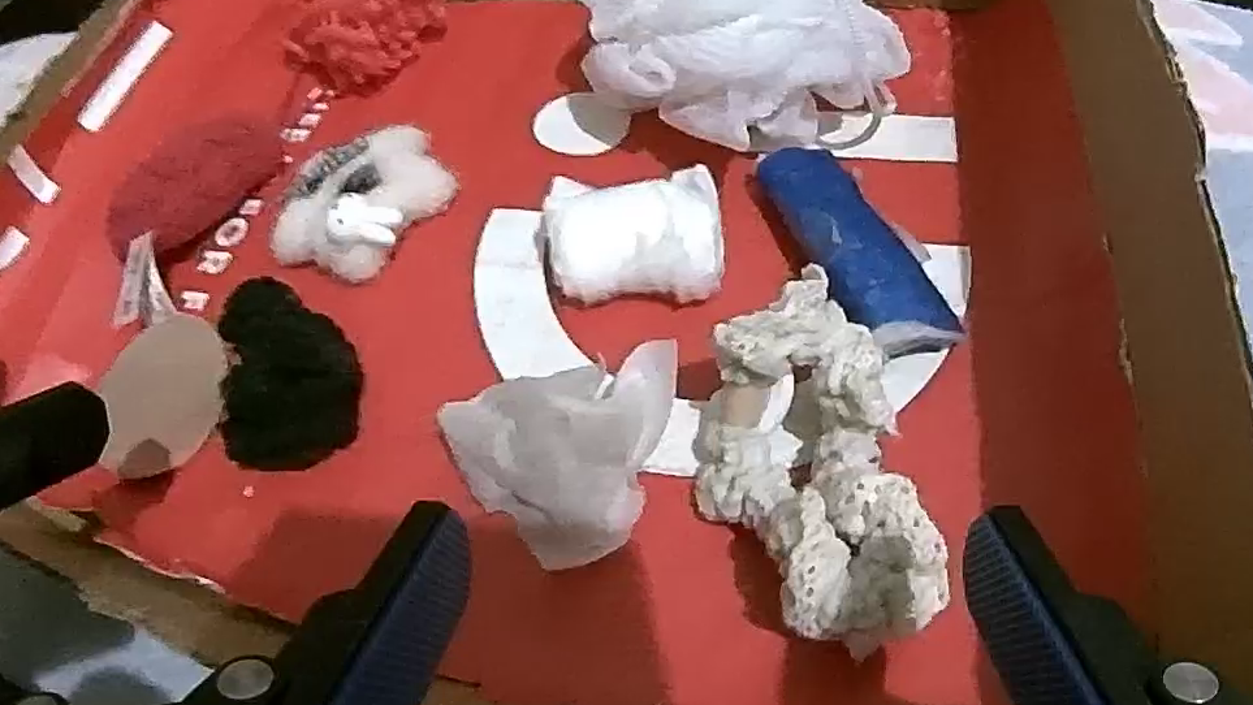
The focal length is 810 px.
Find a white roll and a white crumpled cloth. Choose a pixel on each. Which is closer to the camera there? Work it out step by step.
White roll: pixel (635, 238), depth ~ 19.8 cm
White crumpled cloth: pixel (570, 453), depth ~ 16.0 cm
Compare the depths: 16.0 < 19.8
Answer: white crumpled cloth
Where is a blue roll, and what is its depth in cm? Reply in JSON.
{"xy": [856, 245], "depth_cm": 19.3}
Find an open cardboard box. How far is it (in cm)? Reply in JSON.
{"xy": [1162, 206], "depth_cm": 14.0}
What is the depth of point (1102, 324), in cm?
16.6
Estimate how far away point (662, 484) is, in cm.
17.7
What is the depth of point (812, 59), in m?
0.21
